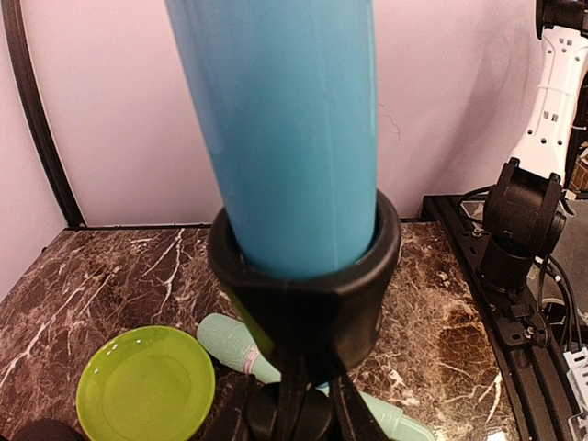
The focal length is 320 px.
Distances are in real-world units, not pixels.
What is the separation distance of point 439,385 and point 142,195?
1.868ft

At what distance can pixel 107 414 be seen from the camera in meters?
0.229

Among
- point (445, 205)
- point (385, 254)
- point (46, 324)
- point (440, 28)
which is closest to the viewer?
point (385, 254)

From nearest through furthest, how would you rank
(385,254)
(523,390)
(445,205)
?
(385,254)
(523,390)
(445,205)

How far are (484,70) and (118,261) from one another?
2.124ft

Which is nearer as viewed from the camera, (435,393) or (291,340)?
(291,340)

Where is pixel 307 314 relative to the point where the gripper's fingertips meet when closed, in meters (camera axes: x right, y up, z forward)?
(0.001, 0.037, -0.037)

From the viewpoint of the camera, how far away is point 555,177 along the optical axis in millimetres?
219

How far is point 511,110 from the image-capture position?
1.357 feet

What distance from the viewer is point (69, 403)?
0.242 metres

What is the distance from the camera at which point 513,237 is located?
0.255 metres

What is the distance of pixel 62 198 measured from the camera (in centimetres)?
55.8

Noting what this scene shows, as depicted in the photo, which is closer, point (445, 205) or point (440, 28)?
point (440, 28)

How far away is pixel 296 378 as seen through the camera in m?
0.066

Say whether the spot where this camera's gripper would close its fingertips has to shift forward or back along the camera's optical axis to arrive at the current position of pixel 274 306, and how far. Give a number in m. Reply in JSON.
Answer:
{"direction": "back", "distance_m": 0.037}

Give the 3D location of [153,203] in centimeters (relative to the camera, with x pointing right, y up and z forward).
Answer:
(-25.7, 3.6, 57.6)

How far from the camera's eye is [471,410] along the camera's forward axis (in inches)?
8.37

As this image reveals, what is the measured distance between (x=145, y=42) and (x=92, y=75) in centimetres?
12.6

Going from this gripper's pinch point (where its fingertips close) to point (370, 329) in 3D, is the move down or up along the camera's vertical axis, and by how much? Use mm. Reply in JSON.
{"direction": "up", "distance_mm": 30}

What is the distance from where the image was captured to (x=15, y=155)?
1.427 ft

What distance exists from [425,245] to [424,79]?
0.246m

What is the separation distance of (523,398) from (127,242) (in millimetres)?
580

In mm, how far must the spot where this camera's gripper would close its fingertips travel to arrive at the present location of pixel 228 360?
197

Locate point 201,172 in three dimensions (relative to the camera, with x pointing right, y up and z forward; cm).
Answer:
(-14.6, 8.6, 53.0)

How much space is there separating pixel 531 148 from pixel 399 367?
25.4 cm

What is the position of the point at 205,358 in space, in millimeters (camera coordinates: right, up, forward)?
(-77, -131, 276)

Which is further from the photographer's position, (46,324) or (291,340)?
(46,324)
